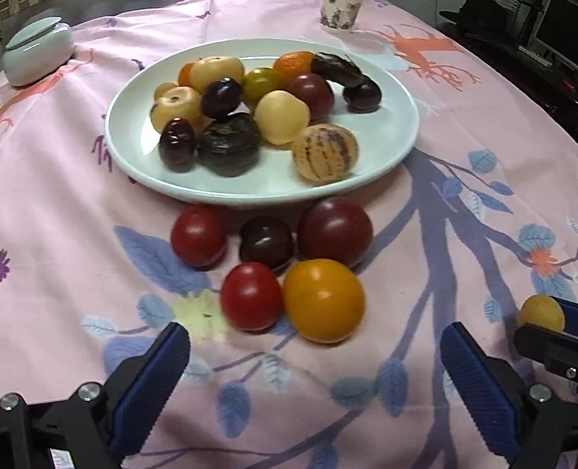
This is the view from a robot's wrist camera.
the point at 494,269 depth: 180 millimeters
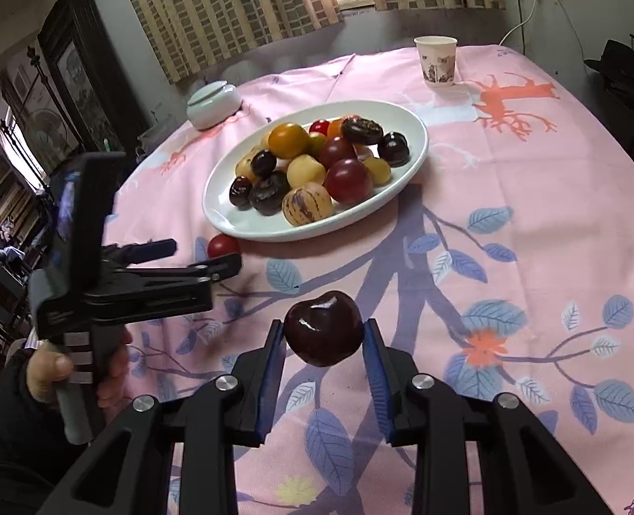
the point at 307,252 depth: 246 millimeters
